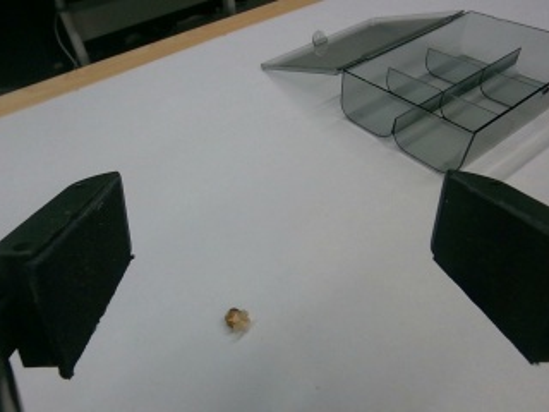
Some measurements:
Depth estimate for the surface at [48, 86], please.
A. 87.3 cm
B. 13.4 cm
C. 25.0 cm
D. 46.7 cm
D
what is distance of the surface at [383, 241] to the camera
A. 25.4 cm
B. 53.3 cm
A
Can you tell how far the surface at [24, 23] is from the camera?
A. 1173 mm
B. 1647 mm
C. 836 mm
B
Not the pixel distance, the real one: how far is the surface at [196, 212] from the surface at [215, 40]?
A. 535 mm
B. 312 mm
B
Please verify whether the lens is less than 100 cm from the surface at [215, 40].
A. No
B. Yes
B
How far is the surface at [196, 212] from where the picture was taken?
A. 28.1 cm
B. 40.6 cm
A
